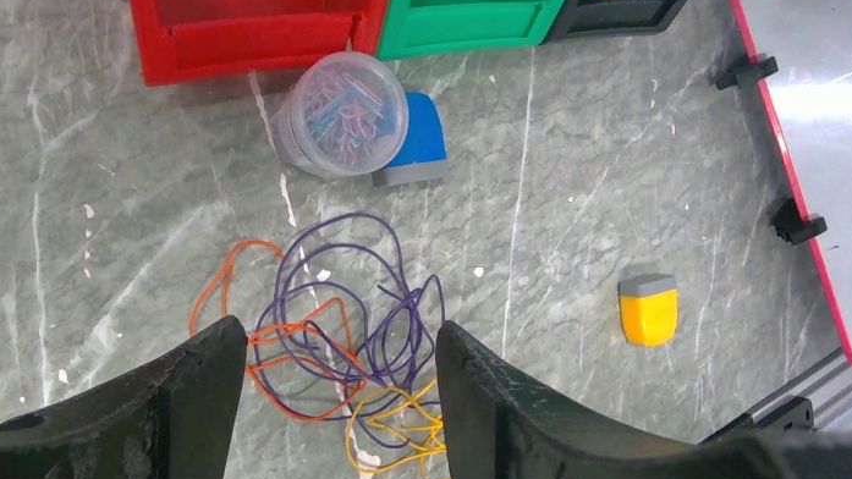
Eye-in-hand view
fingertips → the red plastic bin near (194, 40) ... 163 mm
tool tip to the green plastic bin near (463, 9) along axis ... 212 mm
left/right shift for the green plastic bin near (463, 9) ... right: 61 mm
